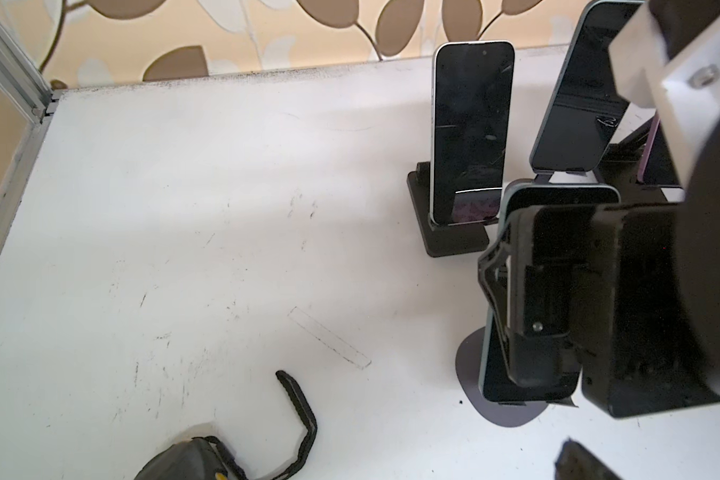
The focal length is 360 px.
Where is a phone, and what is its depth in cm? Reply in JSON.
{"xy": [472, 87], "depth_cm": 30.1}
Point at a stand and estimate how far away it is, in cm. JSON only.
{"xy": [465, 238], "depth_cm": 38.8}
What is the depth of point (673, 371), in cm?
12.1
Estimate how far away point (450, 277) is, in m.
0.371
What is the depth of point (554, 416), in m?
0.305
